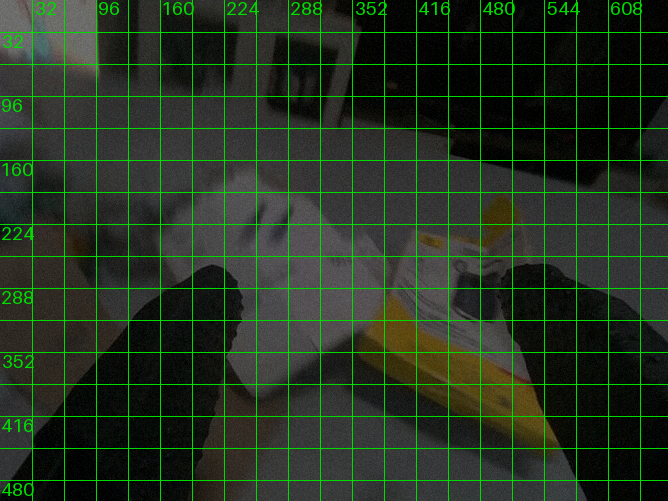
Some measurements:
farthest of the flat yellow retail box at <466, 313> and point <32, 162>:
Point <32, 162>
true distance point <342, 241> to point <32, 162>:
29.4 centimetres
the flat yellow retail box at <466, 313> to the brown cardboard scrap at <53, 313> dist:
23.0 centimetres
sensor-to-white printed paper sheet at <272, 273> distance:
22.7 centimetres
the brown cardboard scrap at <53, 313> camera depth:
20.6 centimetres
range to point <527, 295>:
9.3 centimetres
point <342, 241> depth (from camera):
26.4 centimetres
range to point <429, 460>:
20.7 centimetres
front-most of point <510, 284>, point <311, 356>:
Point <510, 284>
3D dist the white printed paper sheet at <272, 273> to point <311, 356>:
4.9 centimetres
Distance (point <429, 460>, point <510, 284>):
14.3 centimetres
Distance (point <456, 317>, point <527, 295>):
17.5 centimetres
